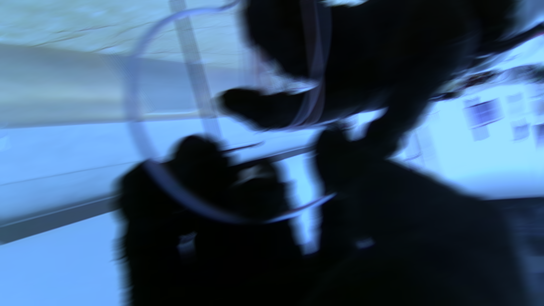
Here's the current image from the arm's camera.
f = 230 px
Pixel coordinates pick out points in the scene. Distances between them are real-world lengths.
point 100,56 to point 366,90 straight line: 515 mm
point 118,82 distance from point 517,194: 4580 mm
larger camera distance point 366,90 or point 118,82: point 118,82
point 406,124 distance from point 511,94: 2904 mm
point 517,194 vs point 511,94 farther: point 517,194
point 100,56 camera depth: 447 mm
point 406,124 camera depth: 132 mm
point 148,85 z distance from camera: 529 mm
